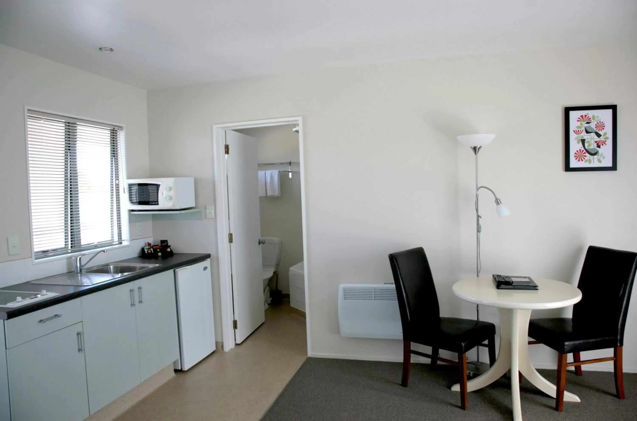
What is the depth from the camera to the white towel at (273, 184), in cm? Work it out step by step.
Opposite edges: (272, 170), (273, 196)
True span across the line of sight ≈ 32.3 cm
Span in pixels = √((273 - 272)² + (196 - 170)²) = 26 px
Focal length ≈ 400 px
Depth = focal length × true span / span in pixels = 400 × 32.3 / 26 = 496.9 cm
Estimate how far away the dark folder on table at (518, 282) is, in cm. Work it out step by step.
Opposite edges: (493, 281), (535, 283)
True span across the line of sight ≈ 26.5 cm
Span in pixels = √((535 - 493)² + (283 - 281)²) = 42 px
Depth = focal length × true span / span in pixels = 400 × 26.5 / 42 = 252.4 cm
